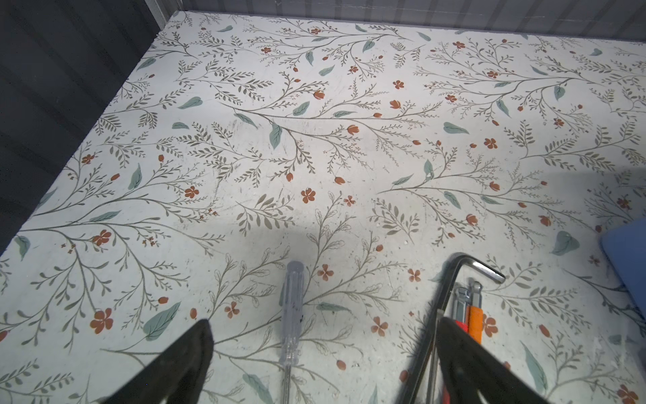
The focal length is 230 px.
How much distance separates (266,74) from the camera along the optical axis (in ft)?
1.102

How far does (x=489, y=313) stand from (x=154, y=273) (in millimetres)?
306

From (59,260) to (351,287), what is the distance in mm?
279

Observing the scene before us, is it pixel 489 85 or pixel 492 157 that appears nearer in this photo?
pixel 492 157

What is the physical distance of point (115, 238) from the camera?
0.743 ft

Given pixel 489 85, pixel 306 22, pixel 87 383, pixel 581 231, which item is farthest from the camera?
pixel 306 22

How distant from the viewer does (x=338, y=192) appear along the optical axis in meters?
0.251

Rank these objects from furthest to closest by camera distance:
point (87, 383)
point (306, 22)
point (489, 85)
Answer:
point (306, 22) → point (489, 85) → point (87, 383)

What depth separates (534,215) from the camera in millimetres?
241

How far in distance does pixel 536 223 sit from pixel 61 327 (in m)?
0.454

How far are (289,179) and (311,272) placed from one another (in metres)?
0.100

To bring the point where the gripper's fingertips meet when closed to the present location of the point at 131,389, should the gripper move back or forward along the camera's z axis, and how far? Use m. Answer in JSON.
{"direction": "back", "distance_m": 0.033}

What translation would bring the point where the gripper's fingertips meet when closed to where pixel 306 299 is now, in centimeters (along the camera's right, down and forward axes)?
(-1.5, 3.1, 11.0)

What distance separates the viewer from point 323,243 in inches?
8.91

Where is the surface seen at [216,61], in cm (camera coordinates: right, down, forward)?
(-16.5, -20.2, 34.9)

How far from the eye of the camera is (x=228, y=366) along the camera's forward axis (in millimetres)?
182

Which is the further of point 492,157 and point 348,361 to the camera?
point 492,157

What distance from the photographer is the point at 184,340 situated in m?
0.079

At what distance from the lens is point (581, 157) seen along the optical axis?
0.275 m

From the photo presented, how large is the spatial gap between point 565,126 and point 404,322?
32.7cm

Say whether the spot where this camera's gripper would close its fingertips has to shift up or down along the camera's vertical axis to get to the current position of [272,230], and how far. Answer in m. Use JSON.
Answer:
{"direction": "up", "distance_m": 0.023}

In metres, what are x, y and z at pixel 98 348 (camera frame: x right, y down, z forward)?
(-0.185, 0.112, 0.186)

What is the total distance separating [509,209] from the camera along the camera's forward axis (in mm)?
243

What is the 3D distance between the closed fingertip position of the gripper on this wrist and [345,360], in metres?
0.115

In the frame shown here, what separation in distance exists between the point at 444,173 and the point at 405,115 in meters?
0.092

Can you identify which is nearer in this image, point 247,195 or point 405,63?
point 247,195

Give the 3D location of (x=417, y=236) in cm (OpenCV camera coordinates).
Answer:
(9.5, 3.2, 23.0)
